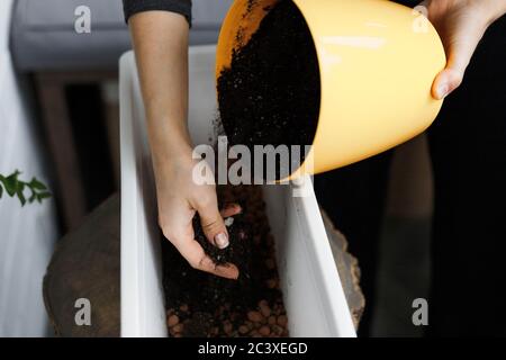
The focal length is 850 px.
point-to-point distance the surface at x=363, y=69–the wooden stool near x=87, y=275 (cm): 45
the wooden stool distance to camera (cm): 100
camera-to-surface at x=363, y=69 distance (cm): 74
